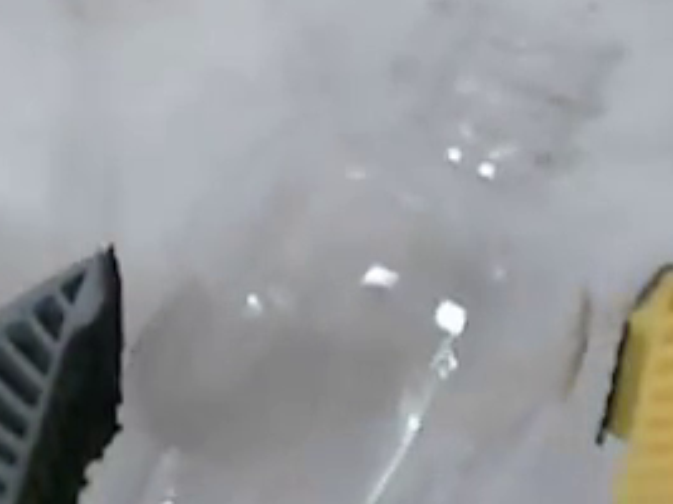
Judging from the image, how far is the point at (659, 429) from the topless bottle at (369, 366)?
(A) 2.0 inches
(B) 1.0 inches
(A) 2.0 inches
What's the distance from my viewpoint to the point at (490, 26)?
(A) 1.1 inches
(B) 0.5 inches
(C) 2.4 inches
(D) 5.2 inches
(D) 5.2 inches
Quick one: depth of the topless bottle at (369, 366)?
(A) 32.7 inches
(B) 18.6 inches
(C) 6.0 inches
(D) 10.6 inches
(C) 6.0 inches
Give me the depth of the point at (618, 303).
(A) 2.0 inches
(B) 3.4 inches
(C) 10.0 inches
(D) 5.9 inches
(D) 5.9 inches
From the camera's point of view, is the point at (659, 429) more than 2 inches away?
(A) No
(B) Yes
(B) Yes
